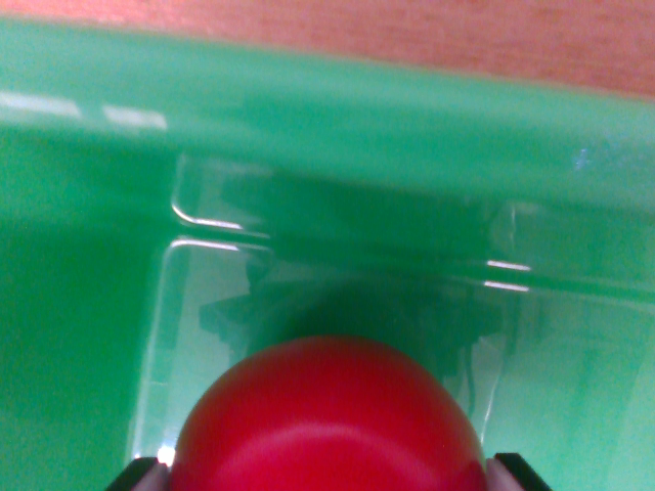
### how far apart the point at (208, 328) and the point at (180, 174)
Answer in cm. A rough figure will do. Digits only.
5

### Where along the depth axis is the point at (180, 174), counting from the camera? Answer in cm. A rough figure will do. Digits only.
19

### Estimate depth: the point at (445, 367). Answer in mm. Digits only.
196

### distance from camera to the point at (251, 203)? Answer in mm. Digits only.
191

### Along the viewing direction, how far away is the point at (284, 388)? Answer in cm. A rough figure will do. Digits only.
13

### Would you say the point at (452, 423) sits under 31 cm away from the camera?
yes

